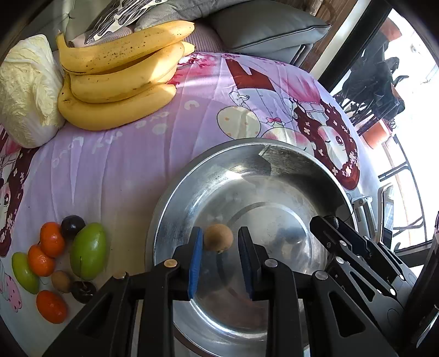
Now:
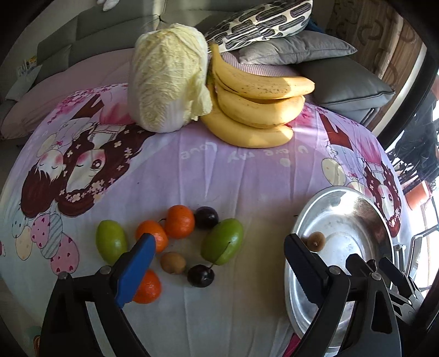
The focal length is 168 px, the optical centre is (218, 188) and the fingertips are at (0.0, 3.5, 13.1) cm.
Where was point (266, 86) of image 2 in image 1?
[114, 49]
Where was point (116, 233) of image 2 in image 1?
[21, 263]
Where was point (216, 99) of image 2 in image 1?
[70, 89]
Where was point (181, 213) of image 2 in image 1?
[45, 232]
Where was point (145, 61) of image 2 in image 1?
out of view
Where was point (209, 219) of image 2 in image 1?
[70, 230]
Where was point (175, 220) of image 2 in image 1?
[44, 241]
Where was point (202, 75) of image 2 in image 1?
[42, 77]
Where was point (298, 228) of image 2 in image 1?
[160, 217]
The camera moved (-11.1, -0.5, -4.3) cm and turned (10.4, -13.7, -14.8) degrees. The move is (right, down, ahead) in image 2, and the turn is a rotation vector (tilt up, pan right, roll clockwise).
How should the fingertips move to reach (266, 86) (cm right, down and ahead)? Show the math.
Match in image 1: (114, 49)
Lens distortion: too large to triangulate
Depth ≈ 20.0 cm
Right of the camera ≈ 6.8 cm
Down from the camera ≈ -14.6 cm
From the fingertips = (right, down, depth) - fingertips = (6.8, -14.6, 20.0) - (0.0, 3.5, 13.1) = (6.8, -18.1, 6.9) cm
Between the fingers? no
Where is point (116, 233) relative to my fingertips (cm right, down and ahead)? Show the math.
Match in image 1: (21, 263)
Lens distortion: too large to triangulate
Depth ≈ 15.1 cm
Right of the camera ≈ -10.9 cm
Down from the camera ≈ 4.7 cm
From the fingertips = (right, down, depth) - fingertips = (-10.9, 4.7, 15.1) - (0.0, 3.5, 13.1) = (-10.9, 1.2, 2.0) cm
Between the fingers? no
